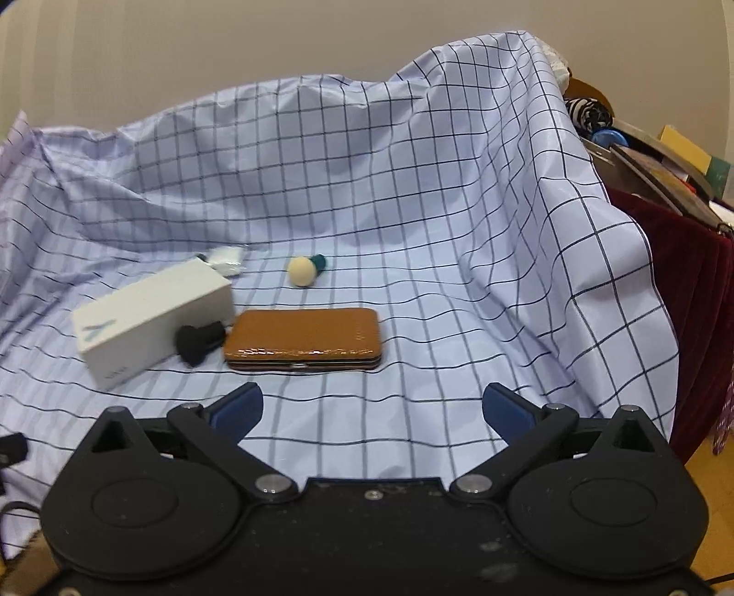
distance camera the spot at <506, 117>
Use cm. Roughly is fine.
Depth: 43cm.
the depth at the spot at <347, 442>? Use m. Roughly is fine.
Somewhere near 0.24m.
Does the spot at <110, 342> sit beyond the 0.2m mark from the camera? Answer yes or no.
yes
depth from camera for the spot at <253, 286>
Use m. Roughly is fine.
Roughly 0.43m from the viewpoint.
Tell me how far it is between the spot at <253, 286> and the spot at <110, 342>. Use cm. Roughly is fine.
approx 21cm
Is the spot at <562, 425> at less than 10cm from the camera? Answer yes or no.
yes
